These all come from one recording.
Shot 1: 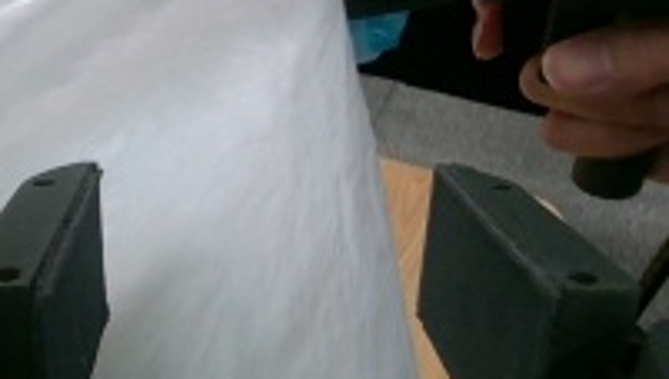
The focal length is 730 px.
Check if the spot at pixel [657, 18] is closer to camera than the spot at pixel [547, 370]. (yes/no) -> No
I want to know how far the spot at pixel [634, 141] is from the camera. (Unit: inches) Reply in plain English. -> Roughly 10.2 inches.
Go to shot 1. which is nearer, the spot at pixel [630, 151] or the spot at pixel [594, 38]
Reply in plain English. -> I'd say the spot at pixel [594, 38].
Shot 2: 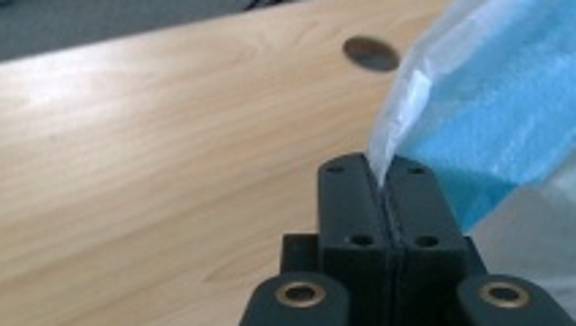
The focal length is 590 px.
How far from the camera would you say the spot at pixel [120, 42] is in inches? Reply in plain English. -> 17.5 inches or so.
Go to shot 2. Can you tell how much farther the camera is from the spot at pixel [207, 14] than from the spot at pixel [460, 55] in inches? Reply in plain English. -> About 59.7 inches further away.
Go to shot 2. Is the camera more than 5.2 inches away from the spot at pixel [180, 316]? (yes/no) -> Yes
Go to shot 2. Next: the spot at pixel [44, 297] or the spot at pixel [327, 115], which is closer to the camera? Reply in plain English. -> The spot at pixel [44, 297], I think.
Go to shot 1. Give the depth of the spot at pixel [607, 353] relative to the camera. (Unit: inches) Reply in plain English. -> 3.3 inches or so.
